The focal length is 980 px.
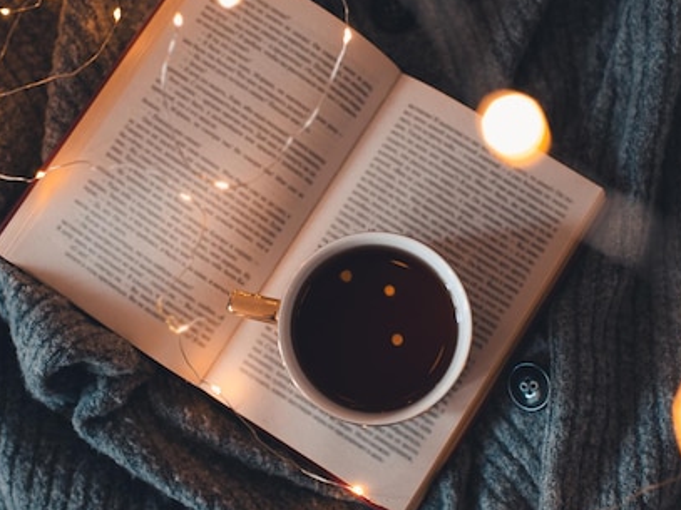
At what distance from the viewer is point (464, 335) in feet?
2.21

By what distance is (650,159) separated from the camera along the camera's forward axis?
2.45ft

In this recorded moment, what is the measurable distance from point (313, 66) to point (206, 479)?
33cm

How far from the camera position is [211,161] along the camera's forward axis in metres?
0.77

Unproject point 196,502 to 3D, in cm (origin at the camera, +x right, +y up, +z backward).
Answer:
(-11, -19, -74)

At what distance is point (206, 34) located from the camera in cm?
78

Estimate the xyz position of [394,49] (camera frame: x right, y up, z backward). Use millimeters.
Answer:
(44, 170, -810)

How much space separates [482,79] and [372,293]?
0.68 feet

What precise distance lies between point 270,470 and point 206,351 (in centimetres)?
11

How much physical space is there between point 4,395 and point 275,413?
214 millimetres

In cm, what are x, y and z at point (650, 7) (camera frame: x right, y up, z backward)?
(23, 19, -74)

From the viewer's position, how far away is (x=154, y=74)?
773 millimetres

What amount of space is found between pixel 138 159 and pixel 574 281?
35 cm

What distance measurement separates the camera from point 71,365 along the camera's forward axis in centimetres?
74

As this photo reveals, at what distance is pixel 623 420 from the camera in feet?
2.42

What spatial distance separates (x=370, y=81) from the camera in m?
0.76

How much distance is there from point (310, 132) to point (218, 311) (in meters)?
0.16

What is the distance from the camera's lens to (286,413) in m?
0.74
